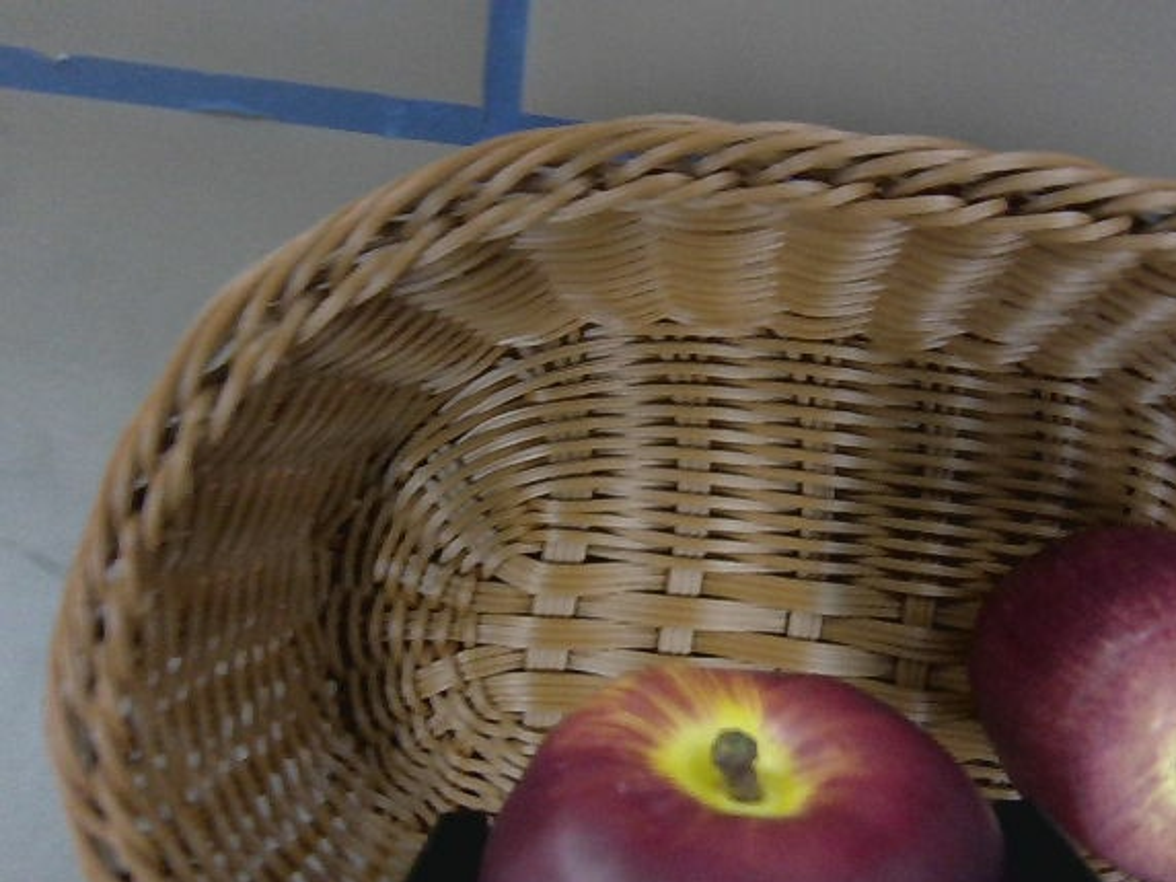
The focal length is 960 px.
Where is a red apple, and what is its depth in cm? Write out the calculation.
Position in the image: (714, 827)
Edges: (494, 826), (996, 826)
Size in pixels = 996 − 494 = 502 px
Actual size ≈ 7.6 cm
Distance = focal length × actual size ÷ size in pixels = 960 × 7.6 ÷ 502 = 14.5 cm
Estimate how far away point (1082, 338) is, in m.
0.24
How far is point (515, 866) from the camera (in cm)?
13.7
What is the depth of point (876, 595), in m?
0.26
